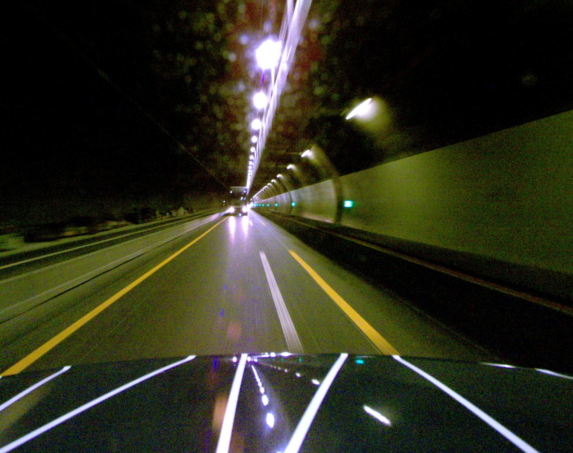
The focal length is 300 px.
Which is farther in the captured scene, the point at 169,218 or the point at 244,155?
the point at 244,155

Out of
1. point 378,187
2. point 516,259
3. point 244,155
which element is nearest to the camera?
point 516,259

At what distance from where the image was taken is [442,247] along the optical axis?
9682mm

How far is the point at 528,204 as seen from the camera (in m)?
7.14

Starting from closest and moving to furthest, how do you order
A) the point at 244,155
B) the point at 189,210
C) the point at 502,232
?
the point at 502,232 < the point at 244,155 < the point at 189,210

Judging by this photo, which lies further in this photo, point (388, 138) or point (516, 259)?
point (388, 138)

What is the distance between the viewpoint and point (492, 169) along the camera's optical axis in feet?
25.8

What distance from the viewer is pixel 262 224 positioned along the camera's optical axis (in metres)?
23.2

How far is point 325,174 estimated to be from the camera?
2088cm

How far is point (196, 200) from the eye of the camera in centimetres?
6157

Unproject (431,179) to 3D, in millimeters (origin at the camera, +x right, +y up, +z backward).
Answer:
(4538, 1537, -10154)

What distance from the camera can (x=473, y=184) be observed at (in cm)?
850

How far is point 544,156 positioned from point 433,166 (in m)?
3.41

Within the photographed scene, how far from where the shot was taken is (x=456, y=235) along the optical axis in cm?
916

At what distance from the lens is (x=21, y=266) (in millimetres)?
7921

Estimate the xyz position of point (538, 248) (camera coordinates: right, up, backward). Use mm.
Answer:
(5041, -418, -6878)

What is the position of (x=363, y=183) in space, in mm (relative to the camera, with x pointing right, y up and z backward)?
(3727, 2206, -15507)

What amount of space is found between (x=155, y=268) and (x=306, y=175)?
64.9ft

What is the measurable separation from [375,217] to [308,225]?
7.35 meters

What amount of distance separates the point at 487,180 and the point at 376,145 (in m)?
5.05

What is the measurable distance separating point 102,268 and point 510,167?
9659 millimetres

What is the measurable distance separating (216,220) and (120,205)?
9151 millimetres
